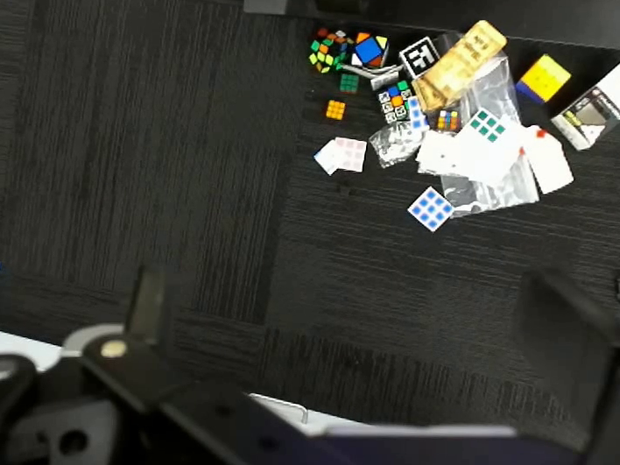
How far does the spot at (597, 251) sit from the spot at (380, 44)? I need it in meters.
Around 0.54m.
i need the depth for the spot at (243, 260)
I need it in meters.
Roughly 1.29m from the viewpoint.
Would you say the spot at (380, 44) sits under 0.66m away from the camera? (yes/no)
no
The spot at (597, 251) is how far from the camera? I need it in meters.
Roughly 1.22m.
